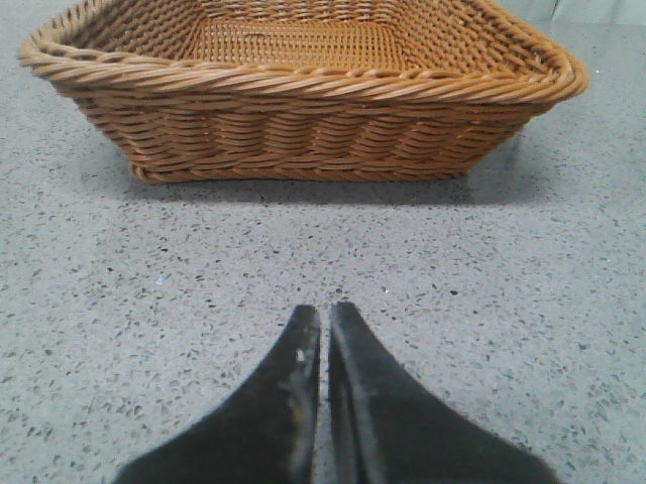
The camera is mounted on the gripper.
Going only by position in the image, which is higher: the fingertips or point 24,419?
The fingertips are higher in the image.

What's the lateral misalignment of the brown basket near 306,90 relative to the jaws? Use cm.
Should be 0.5 cm to the left.

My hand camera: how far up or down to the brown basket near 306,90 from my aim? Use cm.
Looks like 5.2 cm up.

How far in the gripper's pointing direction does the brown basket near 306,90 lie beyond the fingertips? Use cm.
It's 9.7 cm.

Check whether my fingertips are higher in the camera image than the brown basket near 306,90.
No.

